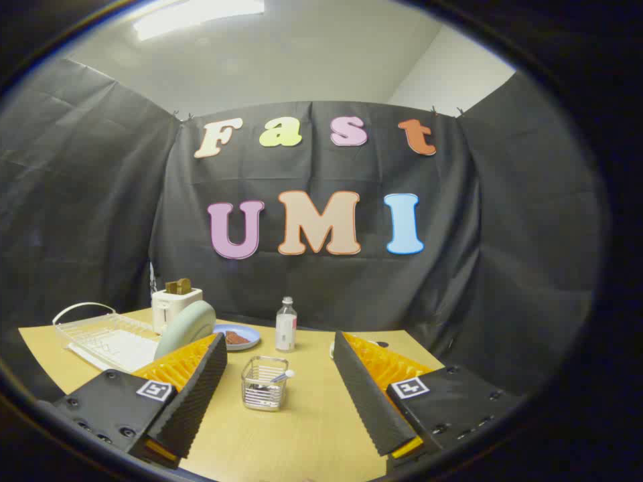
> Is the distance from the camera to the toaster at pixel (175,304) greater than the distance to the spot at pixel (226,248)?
nope
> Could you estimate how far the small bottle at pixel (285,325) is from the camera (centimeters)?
58.1 cm
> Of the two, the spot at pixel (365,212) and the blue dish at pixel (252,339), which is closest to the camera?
the blue dish at pixel (252,339)
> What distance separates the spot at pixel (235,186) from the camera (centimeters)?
100.8 cm
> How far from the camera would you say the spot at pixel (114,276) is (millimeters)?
659 mm
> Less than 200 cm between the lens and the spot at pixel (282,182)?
yep
